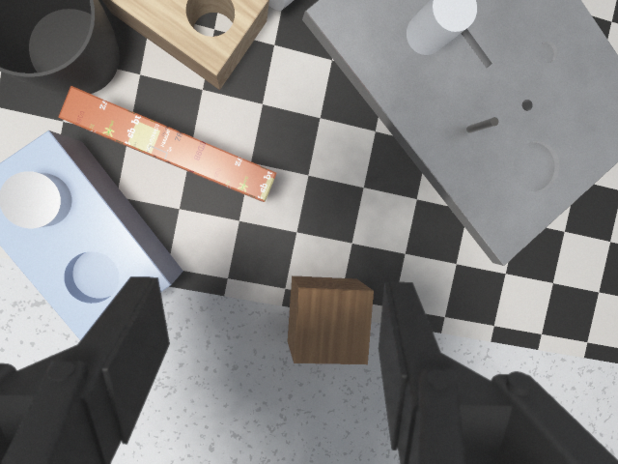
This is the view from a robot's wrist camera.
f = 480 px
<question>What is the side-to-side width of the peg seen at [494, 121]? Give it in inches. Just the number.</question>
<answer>0.2</answer>
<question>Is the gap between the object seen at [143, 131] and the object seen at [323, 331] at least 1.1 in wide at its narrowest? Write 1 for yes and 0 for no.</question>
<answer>1</answer>
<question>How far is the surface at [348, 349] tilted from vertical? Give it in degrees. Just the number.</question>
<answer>90</answer>
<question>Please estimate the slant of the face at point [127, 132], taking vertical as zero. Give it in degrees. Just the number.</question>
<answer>90</answer>
